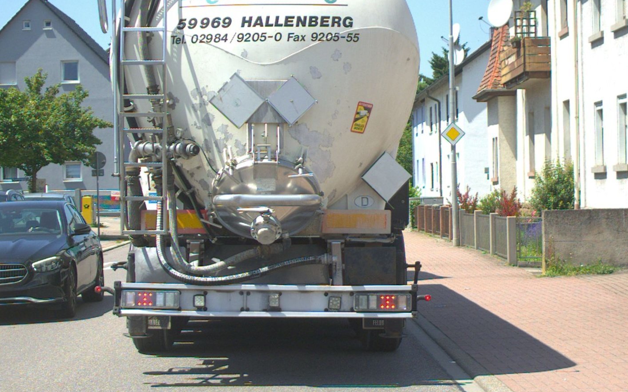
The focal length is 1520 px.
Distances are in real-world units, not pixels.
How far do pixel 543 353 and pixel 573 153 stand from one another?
83.8 feet

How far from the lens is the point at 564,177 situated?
36.9 metres

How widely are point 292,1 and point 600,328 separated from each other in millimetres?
6070

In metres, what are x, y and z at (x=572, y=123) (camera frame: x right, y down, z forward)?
(6.61, -1.83, 39.09)

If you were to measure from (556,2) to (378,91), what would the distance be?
3051 cm

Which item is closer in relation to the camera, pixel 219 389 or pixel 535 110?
pixel 219 389

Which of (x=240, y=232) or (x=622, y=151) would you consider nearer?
(x=240, y=232)

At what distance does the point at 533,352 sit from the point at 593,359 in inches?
32.1

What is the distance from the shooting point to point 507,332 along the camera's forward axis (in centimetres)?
1611

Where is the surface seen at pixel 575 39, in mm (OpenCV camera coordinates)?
(6575, -3912, 38505)

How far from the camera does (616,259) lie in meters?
24.1

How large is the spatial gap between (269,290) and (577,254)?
13.3m

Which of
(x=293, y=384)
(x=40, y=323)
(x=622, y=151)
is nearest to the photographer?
(x=293, y=384)

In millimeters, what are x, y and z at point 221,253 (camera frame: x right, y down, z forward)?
(-740, 458, 12185)

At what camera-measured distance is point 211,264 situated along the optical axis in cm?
1209

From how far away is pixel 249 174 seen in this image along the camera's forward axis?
1143 centimetres

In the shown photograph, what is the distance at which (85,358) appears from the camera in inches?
557

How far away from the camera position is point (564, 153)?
41336mm

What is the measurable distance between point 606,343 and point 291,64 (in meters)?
4.81

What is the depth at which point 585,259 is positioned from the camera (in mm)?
24079

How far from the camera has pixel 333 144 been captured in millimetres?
11622

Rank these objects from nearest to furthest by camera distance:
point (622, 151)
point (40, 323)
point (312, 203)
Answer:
point (312, 203)
point (40, 323)
point (622, 151)

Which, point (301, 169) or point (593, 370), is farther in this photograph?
point (593, 370)
